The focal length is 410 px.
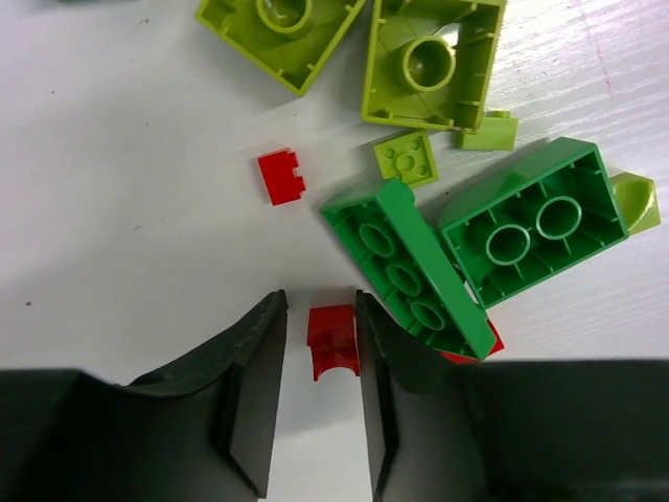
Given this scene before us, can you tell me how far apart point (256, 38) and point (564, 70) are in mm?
92

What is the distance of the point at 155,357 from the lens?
0.16m

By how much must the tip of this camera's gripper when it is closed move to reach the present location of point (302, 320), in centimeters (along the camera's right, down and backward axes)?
(-0.7, 0.8, -0.6)

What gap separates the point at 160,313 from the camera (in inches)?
6.04

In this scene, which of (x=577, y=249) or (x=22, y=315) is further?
(x=22, y=315)

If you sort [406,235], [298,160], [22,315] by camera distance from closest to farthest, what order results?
[406,235], [298,160], [22,315]

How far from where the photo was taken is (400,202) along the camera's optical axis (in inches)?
4.34

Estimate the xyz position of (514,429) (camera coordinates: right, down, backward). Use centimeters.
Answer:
(1.3, 1.3, -3.0)

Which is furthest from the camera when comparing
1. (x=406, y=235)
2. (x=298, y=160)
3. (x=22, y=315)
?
(x=22, y=315)

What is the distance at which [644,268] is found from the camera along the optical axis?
5.81 inches

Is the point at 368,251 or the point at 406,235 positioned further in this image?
the point at 368,251

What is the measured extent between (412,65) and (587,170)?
58 millimetres

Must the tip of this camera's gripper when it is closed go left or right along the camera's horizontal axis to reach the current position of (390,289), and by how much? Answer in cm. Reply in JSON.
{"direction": "right", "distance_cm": 2.5}

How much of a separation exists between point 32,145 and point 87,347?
0.08 meters

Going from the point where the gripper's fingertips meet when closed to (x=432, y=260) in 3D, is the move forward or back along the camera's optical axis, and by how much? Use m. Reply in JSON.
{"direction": "back", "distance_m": 0.033}

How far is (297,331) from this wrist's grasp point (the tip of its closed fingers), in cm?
1.7

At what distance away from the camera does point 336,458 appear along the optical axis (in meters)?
0.18

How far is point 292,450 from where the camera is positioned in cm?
17.9

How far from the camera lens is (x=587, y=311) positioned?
15.4 centimetres

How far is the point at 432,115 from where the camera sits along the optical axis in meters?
0.12

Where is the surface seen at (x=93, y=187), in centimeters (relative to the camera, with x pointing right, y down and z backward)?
(-8.2, -2.1, -13.6)

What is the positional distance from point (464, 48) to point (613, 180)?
0.07m

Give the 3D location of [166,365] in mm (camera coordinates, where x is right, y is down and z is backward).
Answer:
(-35, 24, -84)

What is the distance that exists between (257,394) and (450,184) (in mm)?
88

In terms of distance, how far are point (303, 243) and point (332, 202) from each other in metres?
0.02

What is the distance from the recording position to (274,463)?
182mm

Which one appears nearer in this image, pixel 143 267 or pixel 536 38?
pixel 536 38
